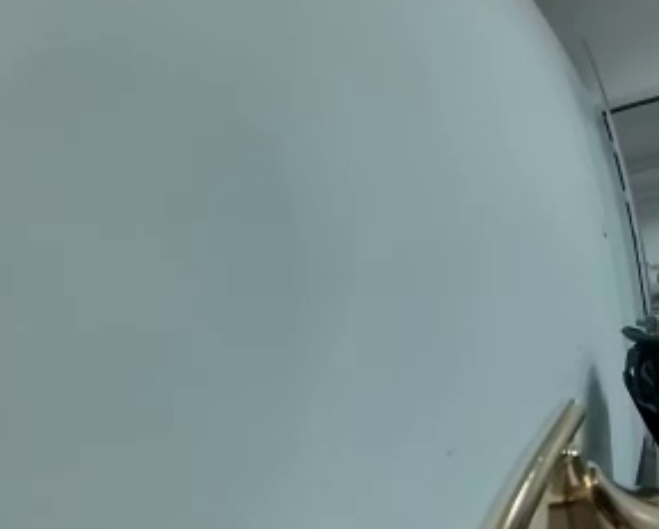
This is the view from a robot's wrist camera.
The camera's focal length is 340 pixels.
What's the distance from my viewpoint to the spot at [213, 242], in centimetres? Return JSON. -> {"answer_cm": 21.3}
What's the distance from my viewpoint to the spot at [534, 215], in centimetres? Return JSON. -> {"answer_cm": 57.3}
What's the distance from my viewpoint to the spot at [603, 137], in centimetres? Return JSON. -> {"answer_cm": 160.1}
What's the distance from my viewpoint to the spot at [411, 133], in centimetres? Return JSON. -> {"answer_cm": 37.3}
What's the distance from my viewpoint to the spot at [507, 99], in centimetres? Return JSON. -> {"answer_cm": 62.2}
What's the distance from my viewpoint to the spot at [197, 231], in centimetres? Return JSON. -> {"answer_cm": 20.9}
